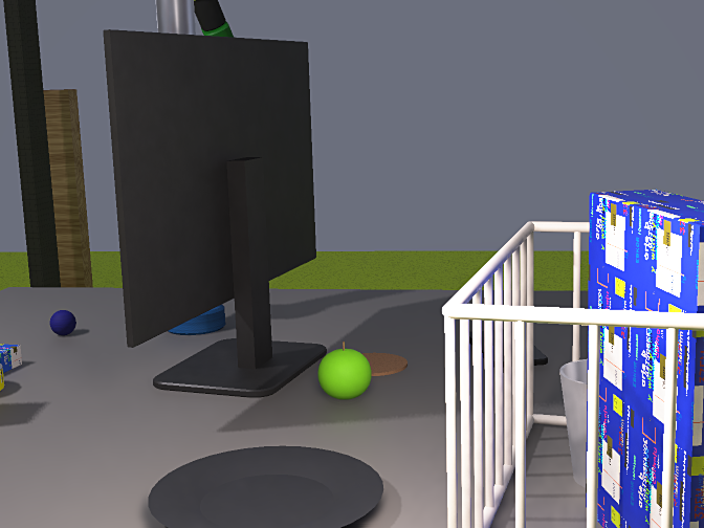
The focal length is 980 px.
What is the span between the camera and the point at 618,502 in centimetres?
78.1

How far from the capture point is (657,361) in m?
0.694

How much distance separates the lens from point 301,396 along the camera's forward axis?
1183mm

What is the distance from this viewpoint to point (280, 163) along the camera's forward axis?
138.7 centimetres

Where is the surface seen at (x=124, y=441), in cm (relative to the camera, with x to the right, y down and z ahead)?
(-24.6, 19.2, 104.9)

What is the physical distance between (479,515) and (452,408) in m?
0.156

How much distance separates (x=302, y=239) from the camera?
58.00 inches

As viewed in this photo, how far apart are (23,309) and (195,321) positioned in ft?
1.320

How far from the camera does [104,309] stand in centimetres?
168.1

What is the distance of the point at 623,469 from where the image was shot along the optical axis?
2.516 feet

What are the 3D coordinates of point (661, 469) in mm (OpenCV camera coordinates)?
(219, 146, 697)

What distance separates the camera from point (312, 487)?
90.7 centimetres

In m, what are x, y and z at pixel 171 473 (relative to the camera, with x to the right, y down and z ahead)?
(-0.171, 0.198, 0.921)

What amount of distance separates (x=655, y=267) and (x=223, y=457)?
0.472 m

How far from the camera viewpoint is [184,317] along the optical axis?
3.740ft

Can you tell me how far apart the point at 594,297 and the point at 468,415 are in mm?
164

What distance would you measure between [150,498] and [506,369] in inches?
13.53

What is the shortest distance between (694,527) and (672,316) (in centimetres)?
15.0
